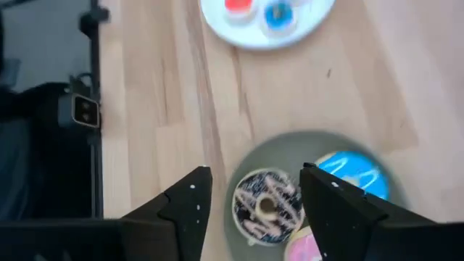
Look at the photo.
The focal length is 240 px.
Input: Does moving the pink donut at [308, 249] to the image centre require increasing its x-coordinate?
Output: No
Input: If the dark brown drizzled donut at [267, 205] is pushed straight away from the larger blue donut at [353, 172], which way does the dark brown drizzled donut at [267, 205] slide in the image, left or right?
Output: Left
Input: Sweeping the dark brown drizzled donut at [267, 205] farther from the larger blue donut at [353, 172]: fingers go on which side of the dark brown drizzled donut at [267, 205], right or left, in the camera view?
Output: Right
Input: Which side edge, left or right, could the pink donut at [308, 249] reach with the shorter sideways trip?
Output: Right
